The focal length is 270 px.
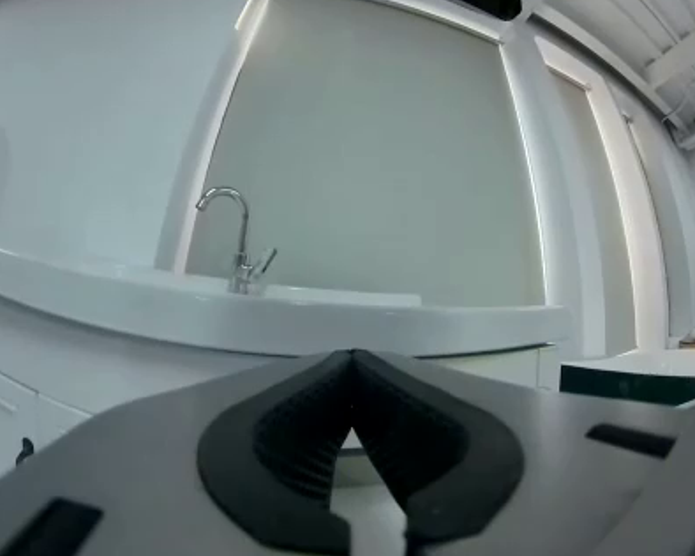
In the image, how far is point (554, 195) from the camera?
3.497ft

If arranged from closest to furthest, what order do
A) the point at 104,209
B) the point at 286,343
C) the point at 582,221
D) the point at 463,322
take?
the point at 286,343
the point at 463,322
the point at 104,209
the point at 582,221

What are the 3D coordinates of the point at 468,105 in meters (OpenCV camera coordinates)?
(0.645, -0.883, 1.123)

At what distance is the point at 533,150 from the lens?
1153 mm

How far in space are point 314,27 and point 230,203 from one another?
1.053 metres

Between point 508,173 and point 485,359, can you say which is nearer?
point 485,359

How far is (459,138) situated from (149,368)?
4.439ft

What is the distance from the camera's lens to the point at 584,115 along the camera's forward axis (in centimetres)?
137.4

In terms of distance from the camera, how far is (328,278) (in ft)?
3.030

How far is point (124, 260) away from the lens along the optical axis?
619 millimetres

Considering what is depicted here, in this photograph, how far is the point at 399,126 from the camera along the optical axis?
1.025 m

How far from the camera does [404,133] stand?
102.7 cm

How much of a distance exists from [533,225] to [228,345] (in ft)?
4.627

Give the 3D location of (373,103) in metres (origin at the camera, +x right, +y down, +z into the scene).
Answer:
(0.115, -0.769, 1.008)

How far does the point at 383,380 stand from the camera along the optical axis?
3.39 inches

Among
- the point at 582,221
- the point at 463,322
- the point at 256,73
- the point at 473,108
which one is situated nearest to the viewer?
the point at 463,322

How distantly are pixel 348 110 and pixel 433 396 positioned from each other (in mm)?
1175

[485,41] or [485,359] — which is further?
[485,41]

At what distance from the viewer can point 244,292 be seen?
634 mm

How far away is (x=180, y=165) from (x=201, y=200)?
0.886ft

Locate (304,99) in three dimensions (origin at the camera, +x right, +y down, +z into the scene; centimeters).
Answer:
(-18.8, -74.3, 94.8)

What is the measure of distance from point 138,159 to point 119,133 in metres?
0.145

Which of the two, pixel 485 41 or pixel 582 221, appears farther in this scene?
pixel 485 41
